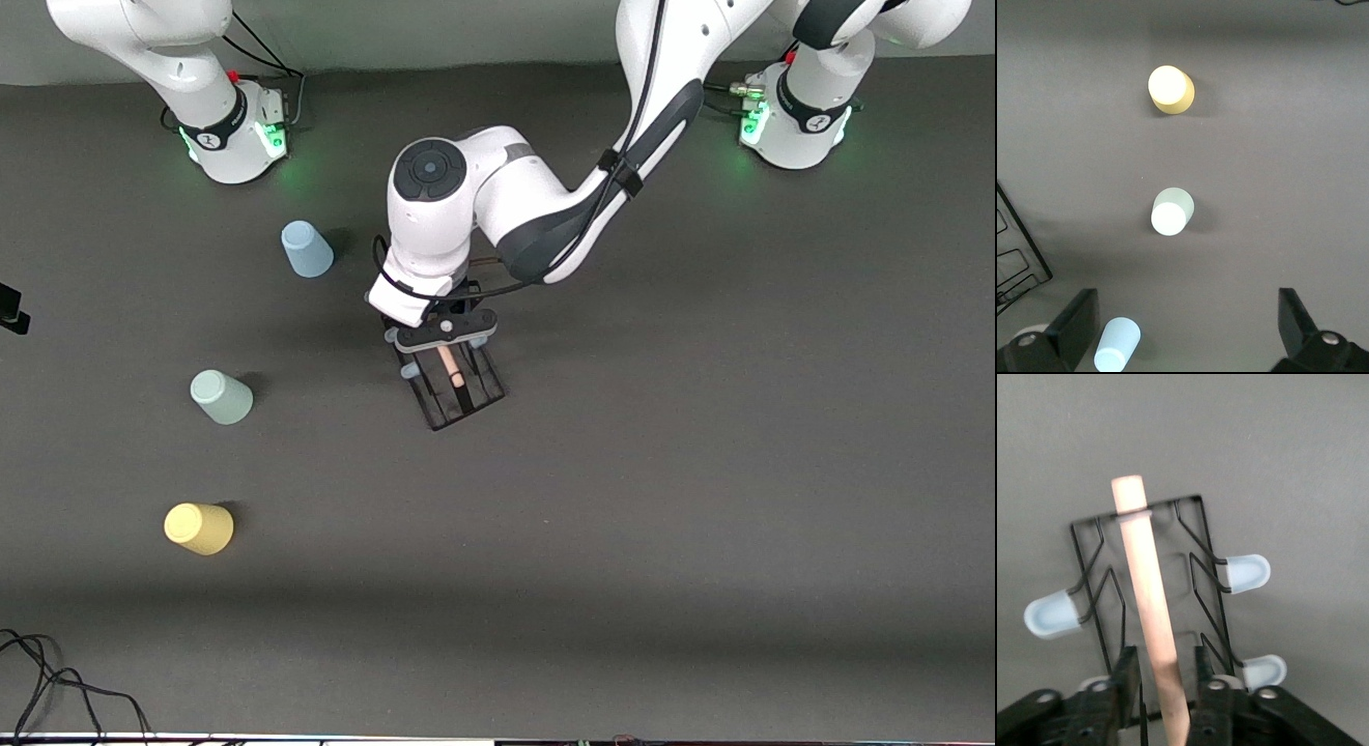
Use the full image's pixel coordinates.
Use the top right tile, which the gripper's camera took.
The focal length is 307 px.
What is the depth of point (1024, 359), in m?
0.094
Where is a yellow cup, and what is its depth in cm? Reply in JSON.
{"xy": [1170, 89], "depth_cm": 45.0}
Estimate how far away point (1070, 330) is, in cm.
11.9
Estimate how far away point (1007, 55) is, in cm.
53.5
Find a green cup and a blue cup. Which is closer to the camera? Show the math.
Green cup: at (1170, 213), depth: about 49.0 cm
Blue cup: at (1117, 347), depth: about 55.3 cm
Depths: 49.0 < 55.3
Closer: green cup
